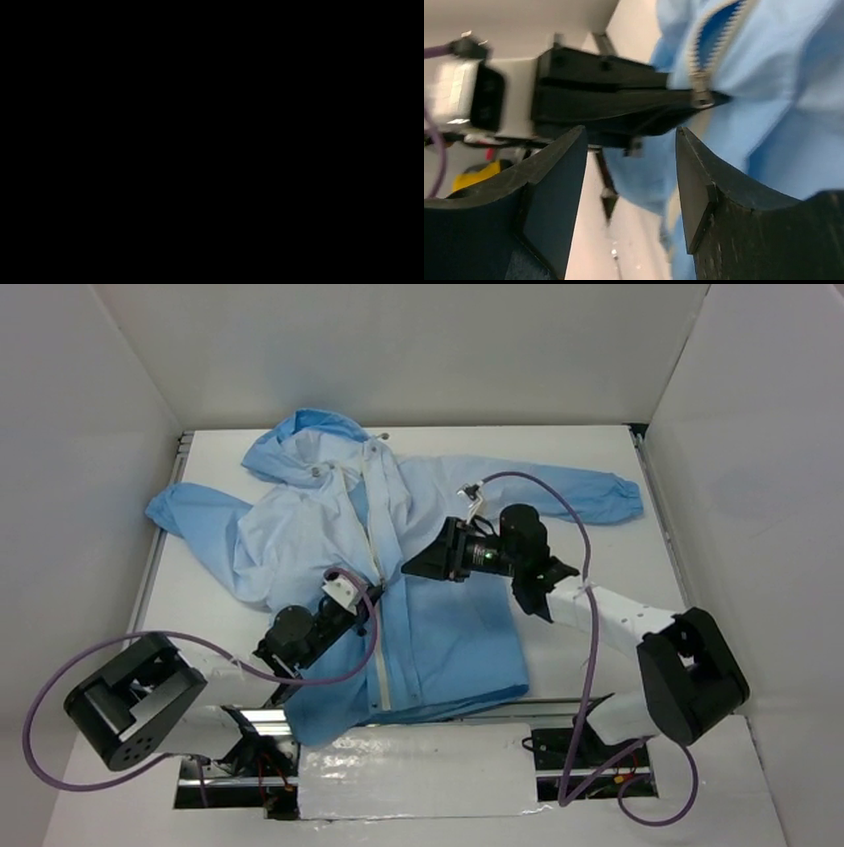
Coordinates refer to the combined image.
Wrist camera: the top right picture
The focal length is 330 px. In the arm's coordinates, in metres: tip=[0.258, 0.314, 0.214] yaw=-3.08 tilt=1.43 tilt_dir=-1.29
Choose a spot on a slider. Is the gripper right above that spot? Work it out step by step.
Slider: pixel (702, 95)
Going straight down, the gripper lands at: (838, 174)
Gap right in the image ≈ -0.019 m
Gap up in the image ≈ 0.042 m
Image right, in the arm's axes = (cos(yaw), sin(yaw)) = (cos(-3.08), sin(-3.08)) = (-0.998, -0.062)
Image up, in the arm's axes = (-sin(yaw), cos(yaw)) = (0.062, -0.998)
Move = gap right × image right + gap up × image up = -0.019 × (-0.998, -0.062) + 0.042 × (0.062, -0.998) = (0.022, -0.041) m
Target = tip + move = (0.258, 0.314) + (0.022, -0.041) = (0.280, 0.273) m
Distance to move = √(0.022² + (-0.041)²) = 0.047 m
Lined up (within 0.02 m)? 0.047 ≥ 0.02, so no
